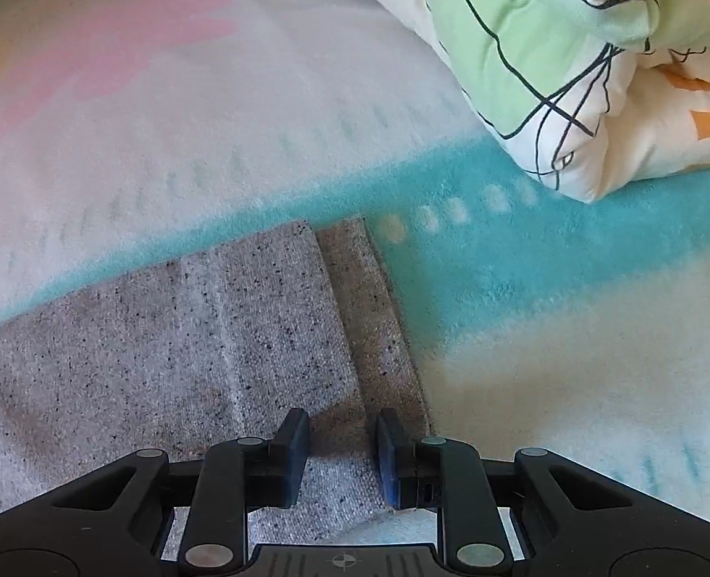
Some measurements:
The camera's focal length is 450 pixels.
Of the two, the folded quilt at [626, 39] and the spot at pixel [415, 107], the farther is the spot at pixel [415, 107].
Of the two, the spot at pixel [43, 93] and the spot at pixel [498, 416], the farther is the spot at pixel [43, 93].
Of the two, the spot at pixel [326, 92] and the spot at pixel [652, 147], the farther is the spot at pixel [326, 92].
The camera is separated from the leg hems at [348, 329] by 18.6cm.
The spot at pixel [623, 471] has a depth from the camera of 15.5cm.
